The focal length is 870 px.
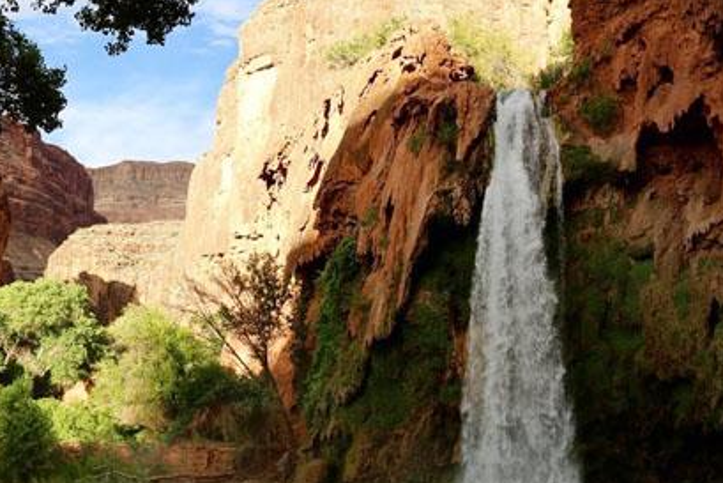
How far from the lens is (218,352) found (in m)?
47.2

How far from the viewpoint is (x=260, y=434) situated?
3311 cm

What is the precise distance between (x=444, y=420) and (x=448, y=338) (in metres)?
2.31

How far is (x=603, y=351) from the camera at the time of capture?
74.2 ft

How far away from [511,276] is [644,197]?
4165 mm

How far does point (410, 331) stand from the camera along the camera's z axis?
25923mm

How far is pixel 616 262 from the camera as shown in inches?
923

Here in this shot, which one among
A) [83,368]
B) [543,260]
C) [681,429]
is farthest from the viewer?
[83,368]

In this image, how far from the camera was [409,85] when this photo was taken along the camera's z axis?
103 feet

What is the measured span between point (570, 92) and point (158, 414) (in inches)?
973

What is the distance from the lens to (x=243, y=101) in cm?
6749

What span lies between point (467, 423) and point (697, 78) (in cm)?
1087

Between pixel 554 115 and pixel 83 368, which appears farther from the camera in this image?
pixel 83 368

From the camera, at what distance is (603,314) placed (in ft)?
75.7

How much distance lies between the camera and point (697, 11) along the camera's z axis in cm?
2321

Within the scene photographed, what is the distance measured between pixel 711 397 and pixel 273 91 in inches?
1940

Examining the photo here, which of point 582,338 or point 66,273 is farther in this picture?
point 66,273

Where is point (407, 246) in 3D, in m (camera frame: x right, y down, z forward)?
(1.38, 0.15, 26.12)

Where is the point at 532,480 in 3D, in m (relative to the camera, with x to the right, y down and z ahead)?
(4.20, 5.84, 21.53)

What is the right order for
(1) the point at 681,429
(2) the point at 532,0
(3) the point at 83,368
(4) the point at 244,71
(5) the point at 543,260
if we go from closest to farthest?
(1) the point at 681,429 < (5) the point at 543,260 < (3) the point at 83,368 < (2) the point at 532,0 < (4) the point at 244,71

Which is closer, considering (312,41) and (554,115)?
(554,115)

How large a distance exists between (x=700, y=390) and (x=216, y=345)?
3088 cm

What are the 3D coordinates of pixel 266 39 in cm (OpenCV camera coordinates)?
(-746, -1576, 6750)
